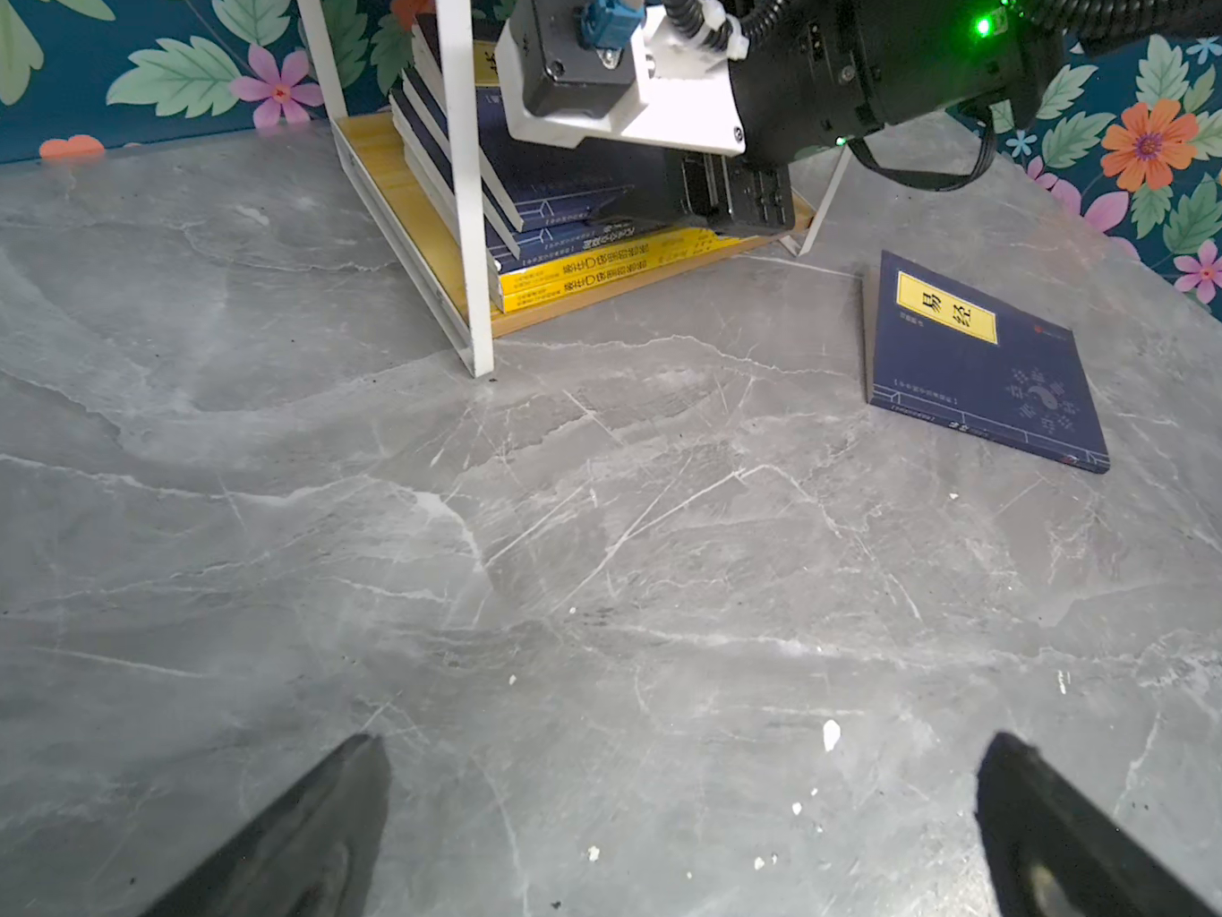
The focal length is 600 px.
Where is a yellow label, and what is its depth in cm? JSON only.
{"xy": [926, 298], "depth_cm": 47.7}
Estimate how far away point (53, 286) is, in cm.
32.6
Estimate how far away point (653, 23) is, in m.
0.198
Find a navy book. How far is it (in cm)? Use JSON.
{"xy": [967, 365], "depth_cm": 45.6}
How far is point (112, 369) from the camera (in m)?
0.308
